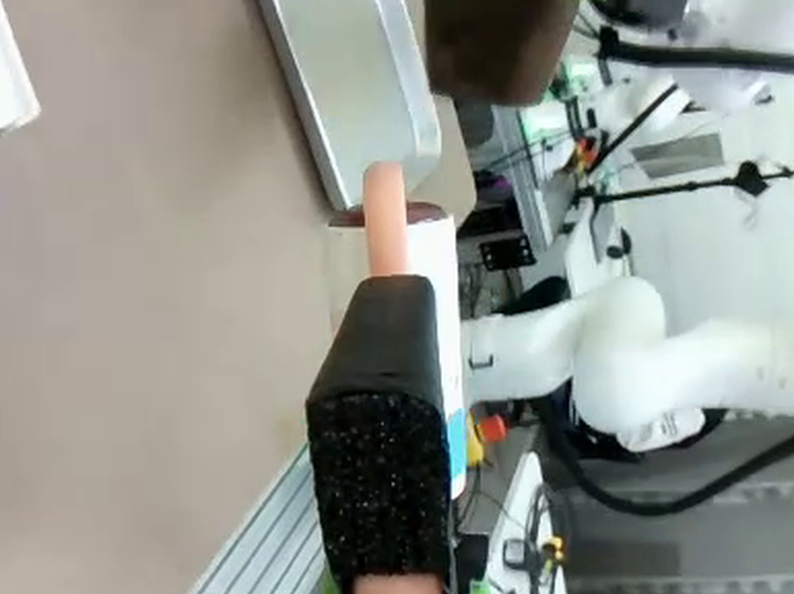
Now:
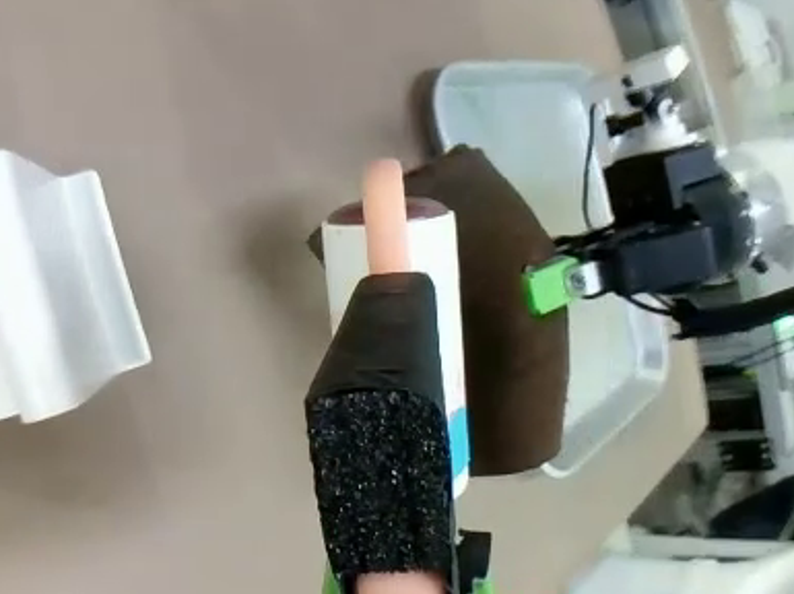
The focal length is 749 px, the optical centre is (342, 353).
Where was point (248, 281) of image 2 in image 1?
[105, 53]
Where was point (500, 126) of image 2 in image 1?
out of view
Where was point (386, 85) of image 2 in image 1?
out of view
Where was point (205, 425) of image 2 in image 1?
[85, 176]
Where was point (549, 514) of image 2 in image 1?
[361, 263]
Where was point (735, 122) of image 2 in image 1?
out of view
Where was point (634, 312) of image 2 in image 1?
[408, 95]
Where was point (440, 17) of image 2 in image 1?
out of view
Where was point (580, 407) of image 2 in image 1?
hidden
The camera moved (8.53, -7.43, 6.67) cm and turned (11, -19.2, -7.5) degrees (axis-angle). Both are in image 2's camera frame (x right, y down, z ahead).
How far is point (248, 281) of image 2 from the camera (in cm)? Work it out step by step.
In image 1: (105, 53)
Lens distortion: too large to triangulate
Estimated depth ~ 45.7 cm
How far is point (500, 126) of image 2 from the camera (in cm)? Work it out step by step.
In image 1: out of view, so can't triangulate
Estimated depth ~ 65.4 cm
